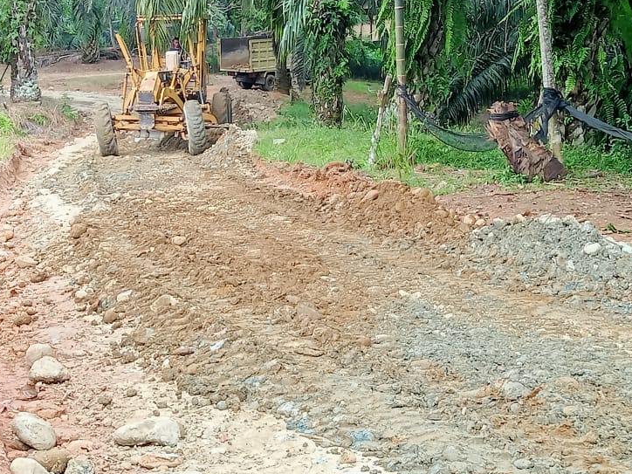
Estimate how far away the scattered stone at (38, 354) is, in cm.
650.4
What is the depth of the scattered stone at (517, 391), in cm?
501.6
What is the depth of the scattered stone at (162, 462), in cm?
479.3
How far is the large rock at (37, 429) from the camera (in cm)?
507.8
